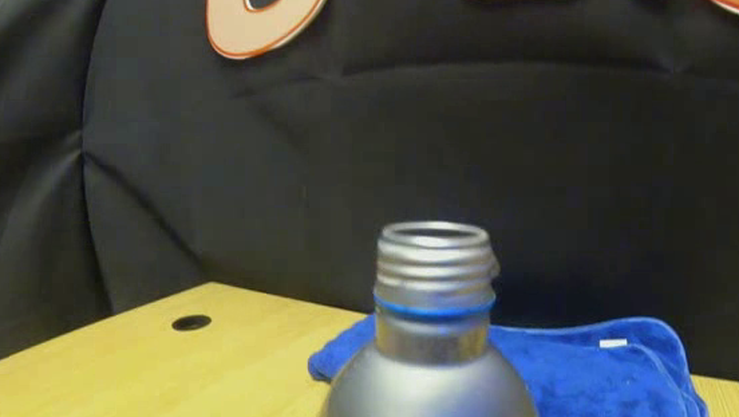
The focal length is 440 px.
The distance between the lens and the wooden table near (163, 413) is 30.1 centimeters.
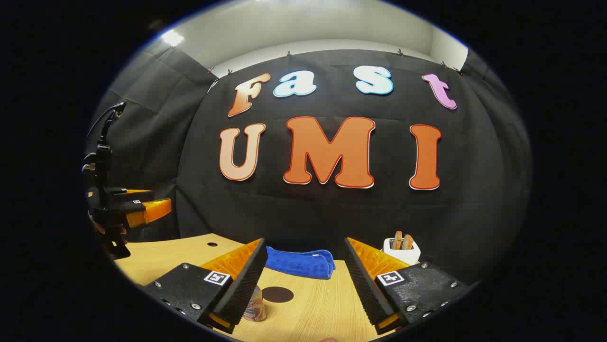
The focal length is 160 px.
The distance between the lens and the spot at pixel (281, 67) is 75.0 centimeters.
